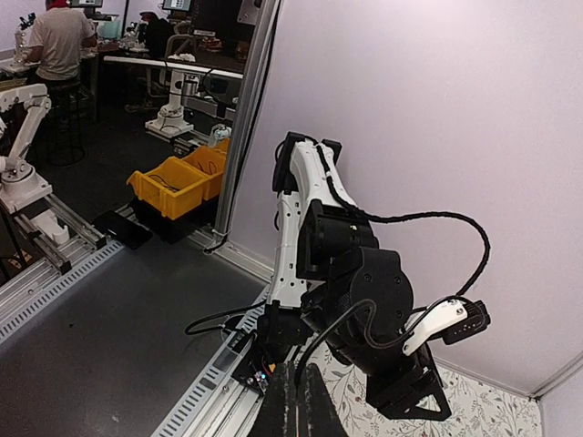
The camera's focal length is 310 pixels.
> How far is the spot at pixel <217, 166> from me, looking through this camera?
806 mm
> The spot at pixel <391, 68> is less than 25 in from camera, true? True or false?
True
